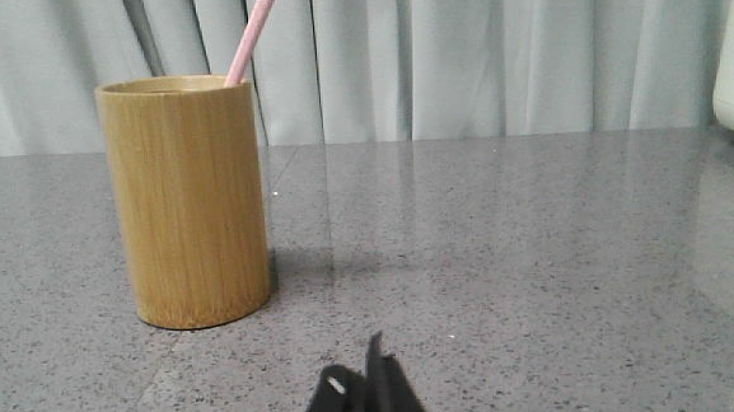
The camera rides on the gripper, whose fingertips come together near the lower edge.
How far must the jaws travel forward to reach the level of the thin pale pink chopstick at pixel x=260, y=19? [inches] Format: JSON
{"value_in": 9.5}
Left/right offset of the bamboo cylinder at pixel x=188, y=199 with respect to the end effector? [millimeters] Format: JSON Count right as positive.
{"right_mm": -89}
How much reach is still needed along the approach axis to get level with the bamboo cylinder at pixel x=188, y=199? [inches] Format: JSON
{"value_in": 8.4}
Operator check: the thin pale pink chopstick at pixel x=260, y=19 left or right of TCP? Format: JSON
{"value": "left"}
